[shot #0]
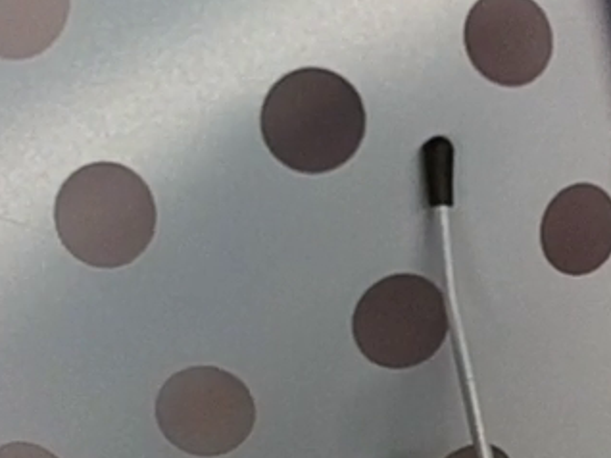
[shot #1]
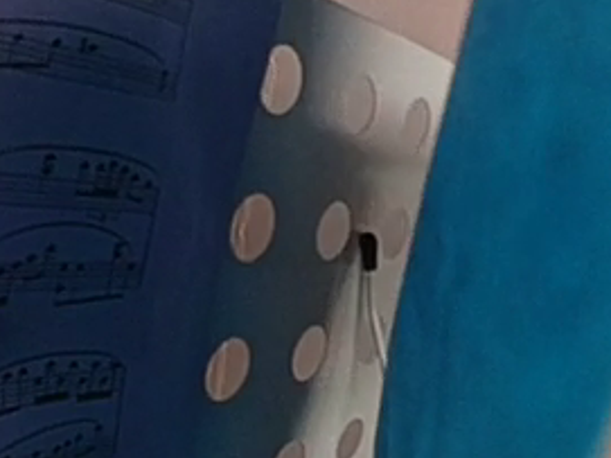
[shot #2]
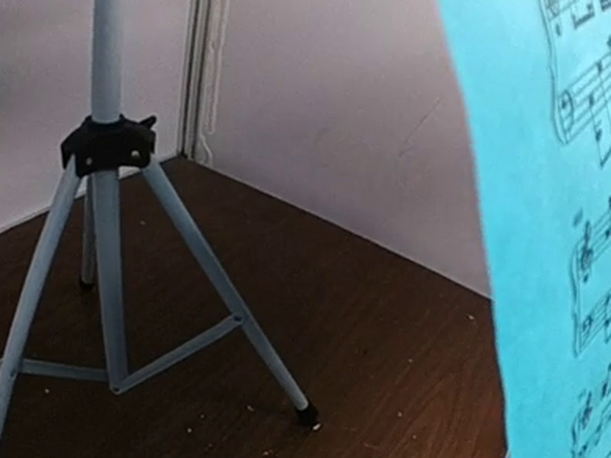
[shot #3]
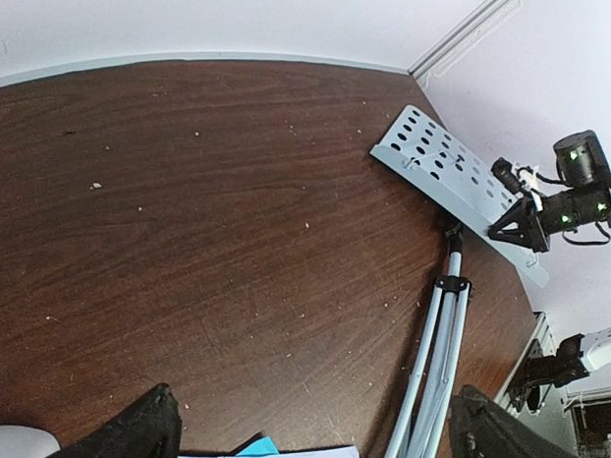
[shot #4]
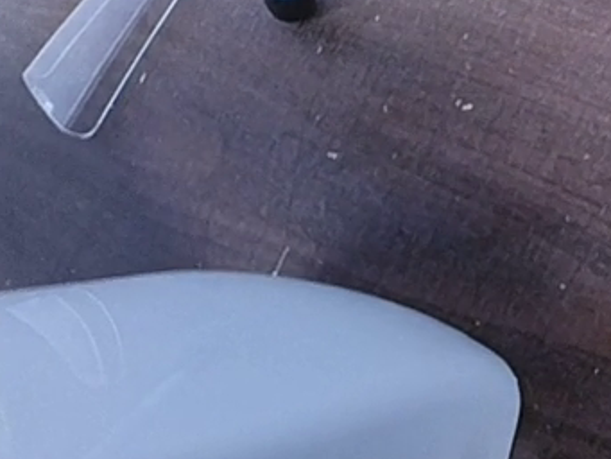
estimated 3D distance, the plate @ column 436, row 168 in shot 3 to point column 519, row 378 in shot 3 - 0.458 m.
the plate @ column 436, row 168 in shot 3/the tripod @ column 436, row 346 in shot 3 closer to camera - The tripod.
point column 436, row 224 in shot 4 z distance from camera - 0.183 m.
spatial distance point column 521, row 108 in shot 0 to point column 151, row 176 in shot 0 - 0.073 m.
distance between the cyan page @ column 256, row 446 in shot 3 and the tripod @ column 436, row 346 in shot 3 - 0.281 m.
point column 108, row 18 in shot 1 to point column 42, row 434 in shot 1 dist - 0.092 m.
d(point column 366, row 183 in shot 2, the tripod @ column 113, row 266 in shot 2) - 0.553 m.
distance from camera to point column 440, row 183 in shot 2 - 0.792 m.
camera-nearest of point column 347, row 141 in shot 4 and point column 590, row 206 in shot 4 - Point column 590, row 206 in shot 4.
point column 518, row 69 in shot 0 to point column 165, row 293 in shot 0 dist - 0.081 m.
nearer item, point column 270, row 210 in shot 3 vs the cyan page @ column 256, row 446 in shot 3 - The cyan page @ column 256, row 446 in shot 3.
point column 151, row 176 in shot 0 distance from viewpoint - 0.116 m.
